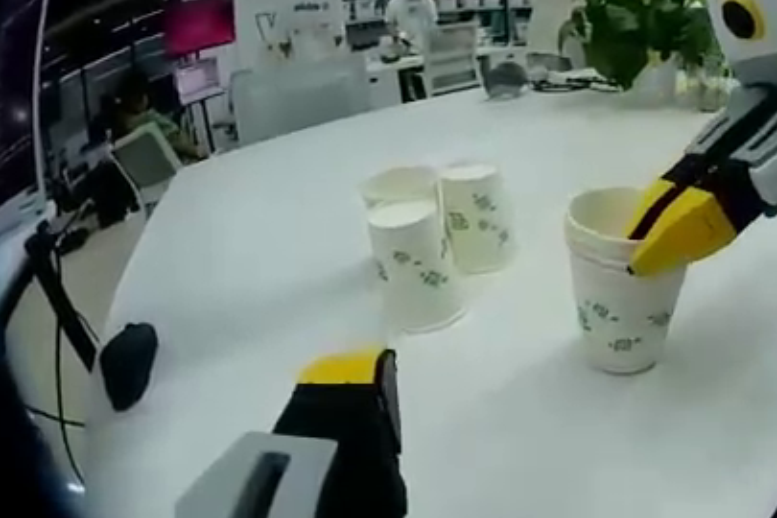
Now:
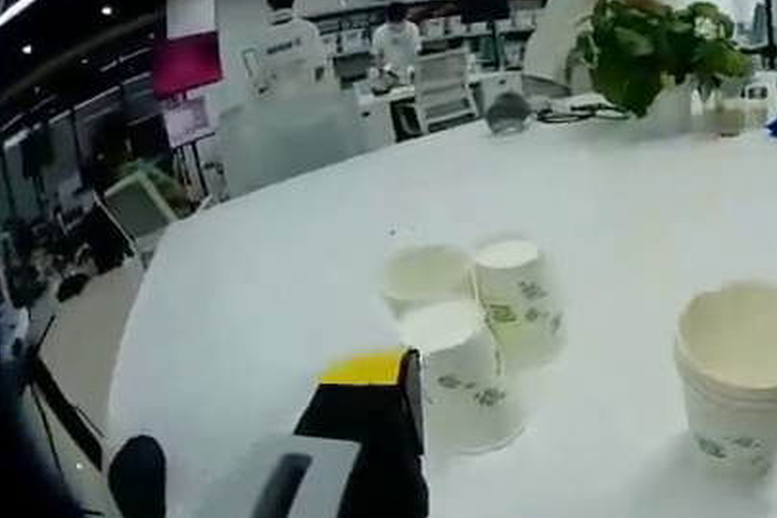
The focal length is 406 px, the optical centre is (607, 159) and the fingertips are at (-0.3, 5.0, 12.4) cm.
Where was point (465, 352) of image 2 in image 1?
[417, 230]
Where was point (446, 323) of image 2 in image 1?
[406, 211]
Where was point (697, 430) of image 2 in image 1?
[587, 298]
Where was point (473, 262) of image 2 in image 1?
[440, 176]
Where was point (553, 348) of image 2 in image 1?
[500, 260]
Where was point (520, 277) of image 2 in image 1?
[475, 189]
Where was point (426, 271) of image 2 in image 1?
[399, 180]
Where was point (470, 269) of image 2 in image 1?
[437, 182]
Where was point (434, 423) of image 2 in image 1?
[386, 301]
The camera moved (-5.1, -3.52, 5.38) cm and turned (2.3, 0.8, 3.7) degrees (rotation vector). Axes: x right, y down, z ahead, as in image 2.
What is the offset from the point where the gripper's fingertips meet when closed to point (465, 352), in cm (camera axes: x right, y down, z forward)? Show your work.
Same point in image 1: (417, 230)
Lens distortion: too large to triangulate
Depth by eye: about 18.5 cm
Right of the camera: about -7.4 cm
Down from the camera: about 10.0 cm
Offset = (right, down, depth) - fingertips = (-7.4, 10.0, 18.5) - (-0.3, 5.0, 12.4) = (-7.1, 5.0, 6.1) cm
Between the fingers? no
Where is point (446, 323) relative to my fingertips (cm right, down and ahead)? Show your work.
Same point in image 1: (406, 211)
Lens distortion: too large to triangulate
Depth by eye: about 19.9 cm
Right of the camera: about -8.9 cm
Down from the camera: about 9.1 cm
Offset = (right, down, depth) - fingertips = (-8.9, 9.1, 19.9) - (-0.3, 5.0, 12.4) = (-8.6, 4.1, 7.5) cm
Between the fingers? no
